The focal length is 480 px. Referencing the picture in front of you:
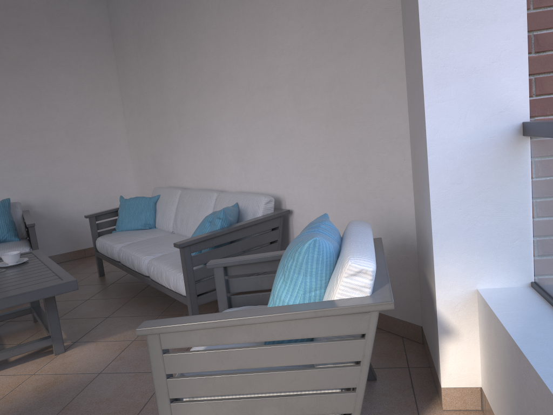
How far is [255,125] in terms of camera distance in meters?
3.39

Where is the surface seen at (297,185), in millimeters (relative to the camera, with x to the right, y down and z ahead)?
(135, -146, 3117)

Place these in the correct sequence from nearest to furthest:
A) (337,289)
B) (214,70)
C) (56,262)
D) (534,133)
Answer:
1. (337,289)
2. (534,133)
3. (214,70)
4. (56,262)

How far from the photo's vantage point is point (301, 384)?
1.46m

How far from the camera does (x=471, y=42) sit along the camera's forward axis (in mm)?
1664

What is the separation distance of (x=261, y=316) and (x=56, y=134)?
15.1 feet

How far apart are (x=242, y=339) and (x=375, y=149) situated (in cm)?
140

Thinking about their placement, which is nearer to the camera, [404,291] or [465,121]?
[465,121]

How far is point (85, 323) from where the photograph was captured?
334 centimetres

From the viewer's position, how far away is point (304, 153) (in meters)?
3.00

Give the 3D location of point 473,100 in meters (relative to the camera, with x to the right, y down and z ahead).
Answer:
(0.70, -0.38, 1.69)

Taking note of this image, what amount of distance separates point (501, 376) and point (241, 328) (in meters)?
0.86

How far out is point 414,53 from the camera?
1.89 m

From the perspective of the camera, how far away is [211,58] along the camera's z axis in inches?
147

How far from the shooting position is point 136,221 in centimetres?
441

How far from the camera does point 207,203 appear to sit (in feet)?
12.2

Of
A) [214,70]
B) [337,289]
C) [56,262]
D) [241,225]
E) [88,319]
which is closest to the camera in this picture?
[337,289]

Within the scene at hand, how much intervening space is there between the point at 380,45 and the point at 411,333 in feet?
4.88

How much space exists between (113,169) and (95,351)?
3.15 metres

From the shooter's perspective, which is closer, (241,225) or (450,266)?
(450,266)

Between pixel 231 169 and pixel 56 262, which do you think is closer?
pixel 231 169

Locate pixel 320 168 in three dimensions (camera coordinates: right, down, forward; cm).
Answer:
(27, -24, 290)

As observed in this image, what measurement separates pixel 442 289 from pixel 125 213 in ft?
11.0
